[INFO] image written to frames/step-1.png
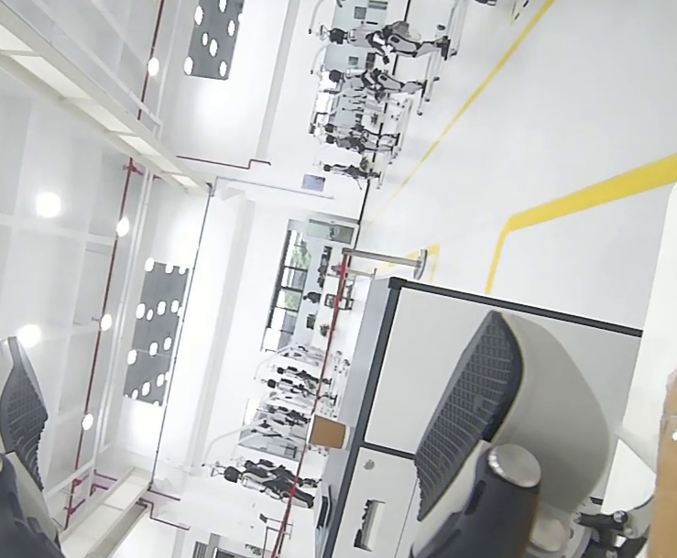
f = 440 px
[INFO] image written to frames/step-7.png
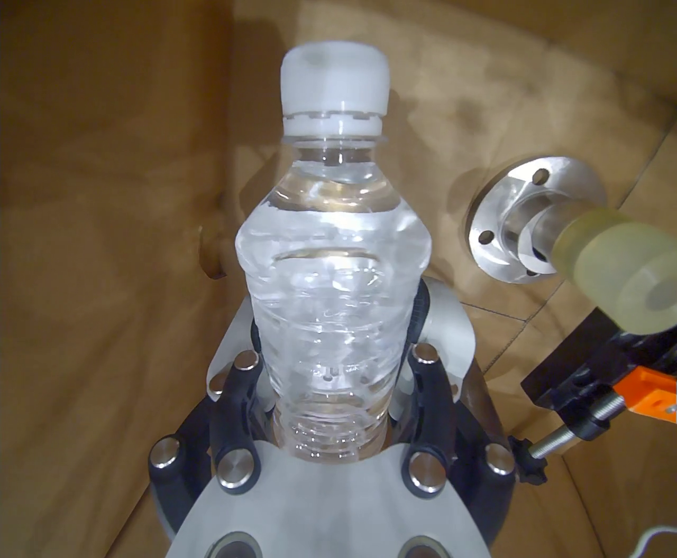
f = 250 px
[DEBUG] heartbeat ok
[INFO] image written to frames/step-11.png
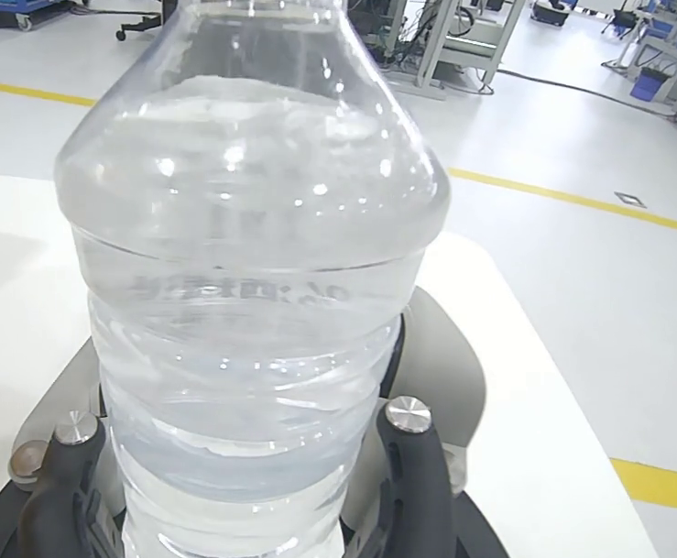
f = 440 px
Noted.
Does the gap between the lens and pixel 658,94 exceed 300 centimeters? yes
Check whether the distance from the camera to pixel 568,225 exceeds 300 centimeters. no
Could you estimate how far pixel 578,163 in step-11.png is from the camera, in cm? 243
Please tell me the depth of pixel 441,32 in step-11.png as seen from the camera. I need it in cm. 332
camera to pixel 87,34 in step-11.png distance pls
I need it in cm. 276
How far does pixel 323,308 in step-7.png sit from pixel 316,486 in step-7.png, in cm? 5
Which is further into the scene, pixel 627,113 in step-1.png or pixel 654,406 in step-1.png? pixel 627,113 in step-1.png
